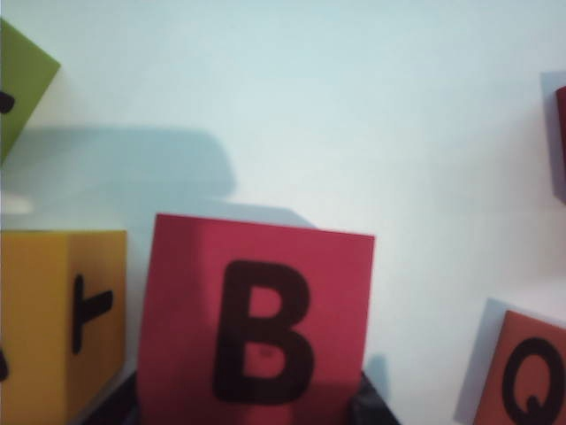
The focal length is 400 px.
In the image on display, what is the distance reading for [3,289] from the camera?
101 mm

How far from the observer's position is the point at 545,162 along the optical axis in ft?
0.556

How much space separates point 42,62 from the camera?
0.141m

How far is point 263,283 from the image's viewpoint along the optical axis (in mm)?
90

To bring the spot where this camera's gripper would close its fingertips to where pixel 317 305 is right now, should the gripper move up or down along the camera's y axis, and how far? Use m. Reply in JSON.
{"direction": "up", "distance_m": 0.017}

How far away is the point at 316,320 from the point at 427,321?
0.092 m

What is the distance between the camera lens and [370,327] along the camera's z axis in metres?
0.161

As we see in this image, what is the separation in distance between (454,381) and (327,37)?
5.83 inches

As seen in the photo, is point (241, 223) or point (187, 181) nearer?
point (241, 223)

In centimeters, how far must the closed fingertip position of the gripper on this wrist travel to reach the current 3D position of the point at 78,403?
5.3

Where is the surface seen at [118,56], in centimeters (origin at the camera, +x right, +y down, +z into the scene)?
(-6.6, -6.0, 15.4)

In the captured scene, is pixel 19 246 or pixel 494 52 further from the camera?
pixel 494 52

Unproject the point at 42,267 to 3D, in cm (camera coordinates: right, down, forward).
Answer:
(-6.3, 1.4, 10.2)

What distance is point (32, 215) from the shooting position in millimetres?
151

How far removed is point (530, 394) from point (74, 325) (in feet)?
0.488

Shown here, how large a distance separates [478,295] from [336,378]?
0.102 m

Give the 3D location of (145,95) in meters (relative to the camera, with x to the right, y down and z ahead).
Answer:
(-0.056, -0.046, 0.155)

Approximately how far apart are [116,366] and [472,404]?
0.458ft

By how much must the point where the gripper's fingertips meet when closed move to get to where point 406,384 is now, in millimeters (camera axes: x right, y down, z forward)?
(56, 31, 67)

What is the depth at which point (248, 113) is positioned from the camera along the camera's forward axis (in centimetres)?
15.8

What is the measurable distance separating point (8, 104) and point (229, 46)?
3.15 inches

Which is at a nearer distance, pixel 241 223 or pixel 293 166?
pixel 241 223

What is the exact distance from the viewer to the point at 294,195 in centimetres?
16.0

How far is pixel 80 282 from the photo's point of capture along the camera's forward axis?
0.370 ft

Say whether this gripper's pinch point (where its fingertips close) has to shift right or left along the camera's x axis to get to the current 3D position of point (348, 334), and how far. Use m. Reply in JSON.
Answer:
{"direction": "right", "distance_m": 0.022}
